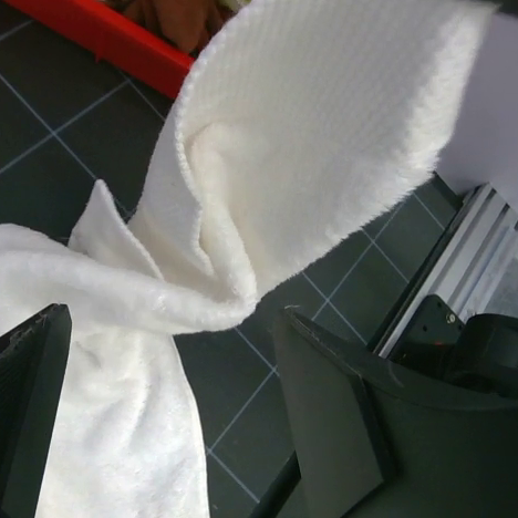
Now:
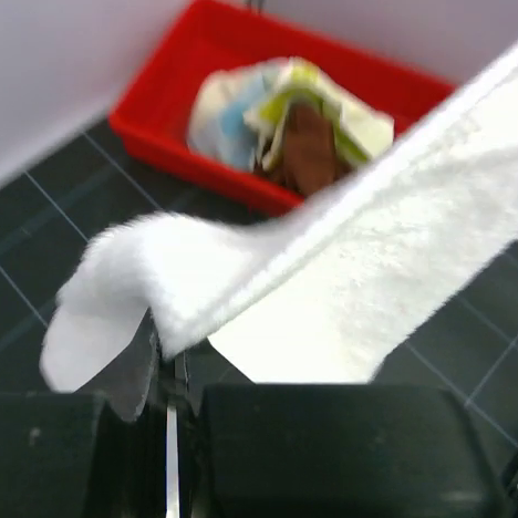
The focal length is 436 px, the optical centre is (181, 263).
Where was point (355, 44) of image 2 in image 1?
out of view
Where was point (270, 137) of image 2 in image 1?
out of view
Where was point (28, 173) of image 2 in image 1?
out of view
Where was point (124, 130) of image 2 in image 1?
out of view
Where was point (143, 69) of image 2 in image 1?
out of view
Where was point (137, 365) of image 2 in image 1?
on the gripper
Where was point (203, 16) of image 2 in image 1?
out of view
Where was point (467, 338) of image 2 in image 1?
hidden
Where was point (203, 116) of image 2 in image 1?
out of view
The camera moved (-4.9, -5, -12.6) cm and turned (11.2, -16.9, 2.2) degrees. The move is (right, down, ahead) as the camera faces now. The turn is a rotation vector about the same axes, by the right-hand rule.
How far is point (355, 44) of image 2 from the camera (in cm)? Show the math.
Same point in image 1: out of view, so can't triangulate
Depth ~ 68.8 cm
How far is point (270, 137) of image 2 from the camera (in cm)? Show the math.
Same point in image 1: out of view, so can't triangulate
Depth ~ 56.0 cm
